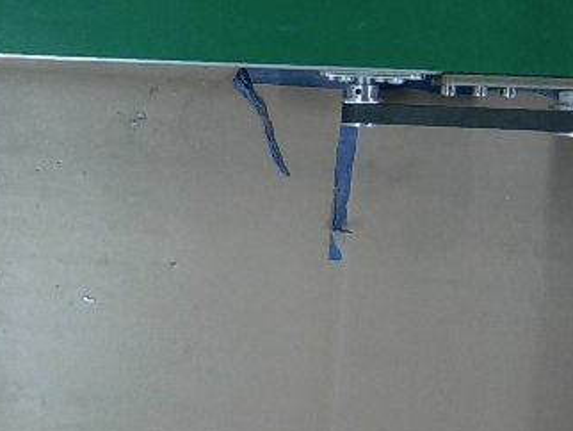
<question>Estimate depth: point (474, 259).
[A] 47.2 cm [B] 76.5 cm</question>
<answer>[A] 47.2 cm</answer>
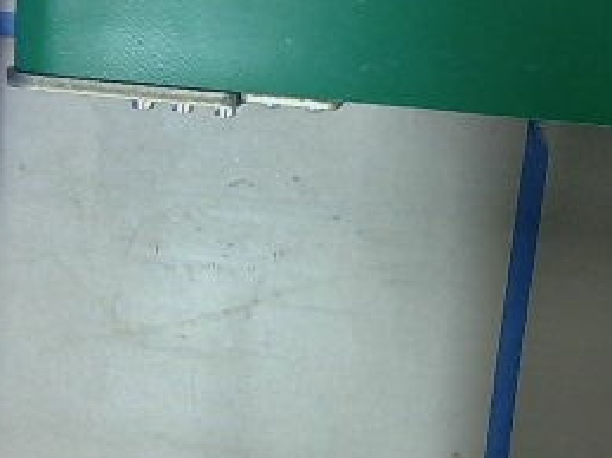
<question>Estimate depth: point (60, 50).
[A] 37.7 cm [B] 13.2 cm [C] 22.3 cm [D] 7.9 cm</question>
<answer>[A] 37.7 cm</answer>
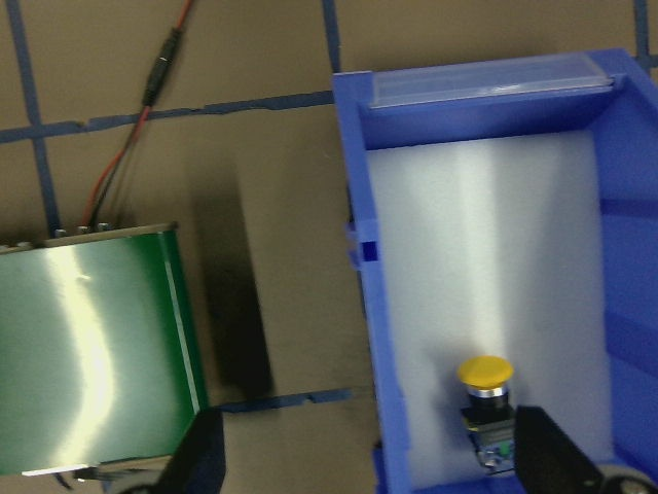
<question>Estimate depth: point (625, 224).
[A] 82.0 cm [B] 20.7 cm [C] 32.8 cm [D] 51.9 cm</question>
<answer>[C] 32.8 cm</answer>
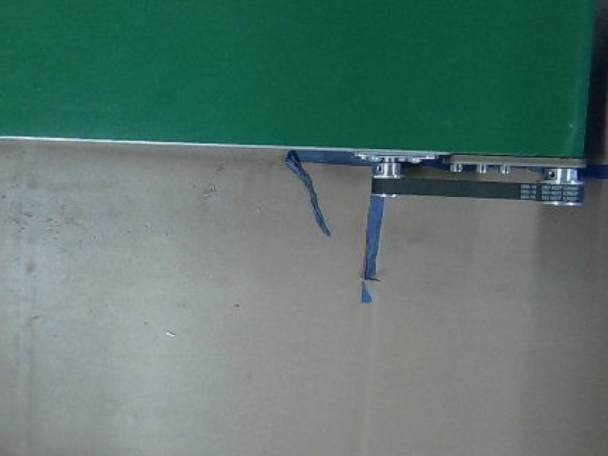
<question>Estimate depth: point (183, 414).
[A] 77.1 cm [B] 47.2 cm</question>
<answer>[B] 47.2 cm</answer>
